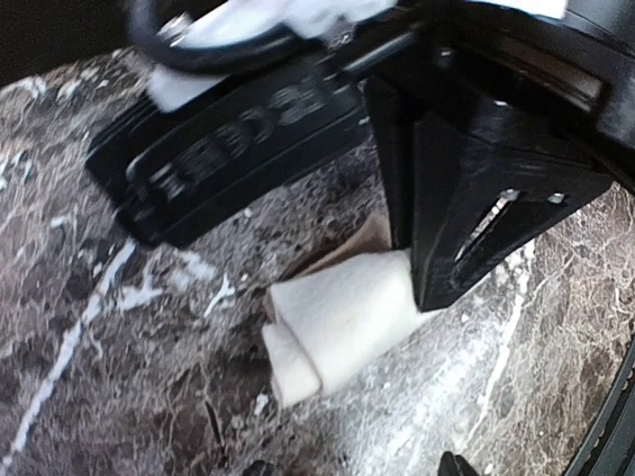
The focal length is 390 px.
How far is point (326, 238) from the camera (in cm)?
16.5
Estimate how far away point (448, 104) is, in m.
0.07
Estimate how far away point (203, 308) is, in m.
0.15
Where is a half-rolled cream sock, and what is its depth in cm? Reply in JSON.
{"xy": [341, 315], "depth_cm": 11.9}
